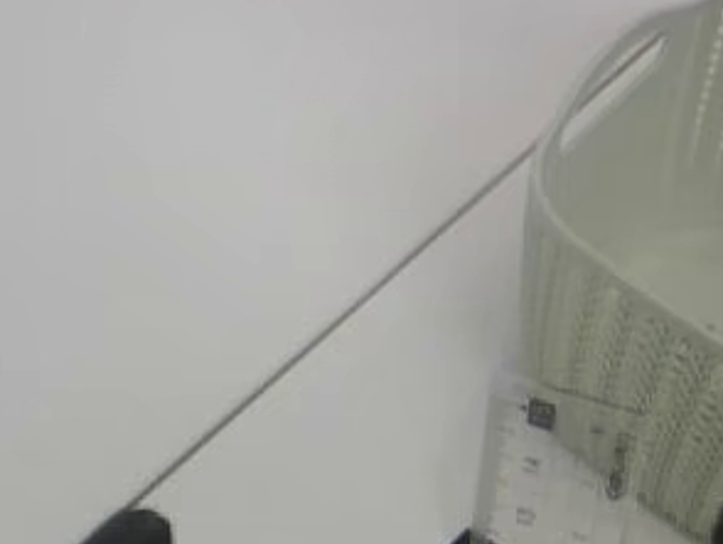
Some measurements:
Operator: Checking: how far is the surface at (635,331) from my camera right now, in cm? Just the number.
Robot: 30.3
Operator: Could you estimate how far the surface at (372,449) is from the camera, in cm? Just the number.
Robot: 35.7
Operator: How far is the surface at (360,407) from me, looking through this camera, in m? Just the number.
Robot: 0.367
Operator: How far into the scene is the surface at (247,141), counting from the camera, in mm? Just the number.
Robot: 443
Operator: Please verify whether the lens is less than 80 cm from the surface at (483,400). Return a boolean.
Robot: True
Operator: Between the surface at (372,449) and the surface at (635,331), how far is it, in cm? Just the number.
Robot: 9.3
